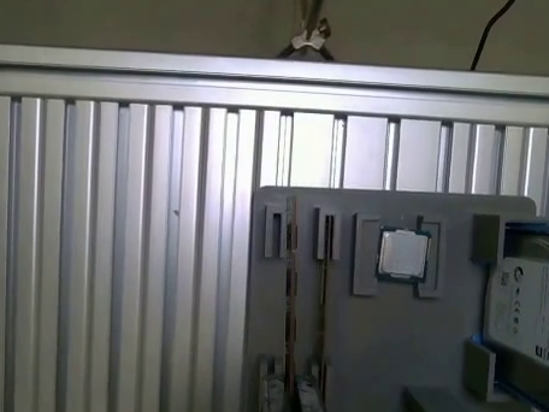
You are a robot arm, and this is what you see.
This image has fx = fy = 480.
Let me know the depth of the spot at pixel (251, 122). 352 mm
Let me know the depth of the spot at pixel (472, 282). 348 mm
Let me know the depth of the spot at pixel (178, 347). 346 mm
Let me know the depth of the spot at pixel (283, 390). 144 mm
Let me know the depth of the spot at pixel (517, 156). 359 mm
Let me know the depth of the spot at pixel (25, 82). 347 mm
